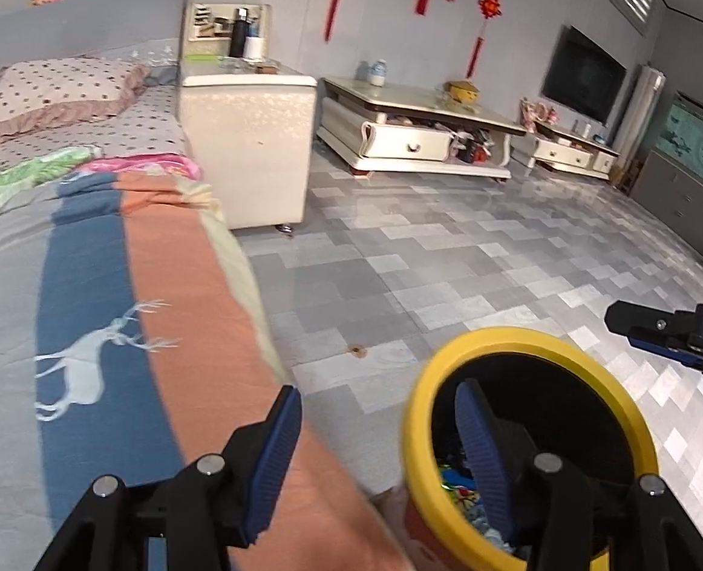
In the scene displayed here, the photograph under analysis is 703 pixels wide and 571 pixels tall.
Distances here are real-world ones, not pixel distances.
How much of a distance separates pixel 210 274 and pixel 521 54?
133.63 inches

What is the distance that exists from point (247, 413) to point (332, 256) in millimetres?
1104

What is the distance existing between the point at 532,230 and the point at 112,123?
2112 millimetres

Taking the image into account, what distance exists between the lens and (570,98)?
3094mm

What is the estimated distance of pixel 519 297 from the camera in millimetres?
1386

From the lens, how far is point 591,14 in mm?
2426

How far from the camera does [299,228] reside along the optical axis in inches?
58.44

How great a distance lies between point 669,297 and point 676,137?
9.834 ft

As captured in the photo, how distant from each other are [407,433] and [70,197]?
0.633 meters

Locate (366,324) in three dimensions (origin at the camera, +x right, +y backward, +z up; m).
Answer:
(0.046, -1.123, -0.118)

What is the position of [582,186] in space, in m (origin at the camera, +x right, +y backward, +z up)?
(2.384, -3.250, 1.066)

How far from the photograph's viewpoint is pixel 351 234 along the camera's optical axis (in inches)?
59.98

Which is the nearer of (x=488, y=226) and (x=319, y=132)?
(x=488, y=226)

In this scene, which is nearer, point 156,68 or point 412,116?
point 156,68

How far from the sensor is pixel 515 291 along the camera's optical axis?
1423 millimetres

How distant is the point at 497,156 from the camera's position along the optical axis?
245.0cm

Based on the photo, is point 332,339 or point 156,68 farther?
point 156,68

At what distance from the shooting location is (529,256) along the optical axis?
168.9cm

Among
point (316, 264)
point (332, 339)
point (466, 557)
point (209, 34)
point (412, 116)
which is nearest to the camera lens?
point (466, 557)

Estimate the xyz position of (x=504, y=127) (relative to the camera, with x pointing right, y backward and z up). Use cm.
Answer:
(100.3, -217.6, 106.6)

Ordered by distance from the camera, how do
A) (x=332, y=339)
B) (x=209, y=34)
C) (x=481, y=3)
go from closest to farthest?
(x=332, y=339), (x=209, y=34), (x=481, y=3)

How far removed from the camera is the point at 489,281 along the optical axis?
56.64 inches

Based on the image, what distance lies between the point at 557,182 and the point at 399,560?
11.837 ft
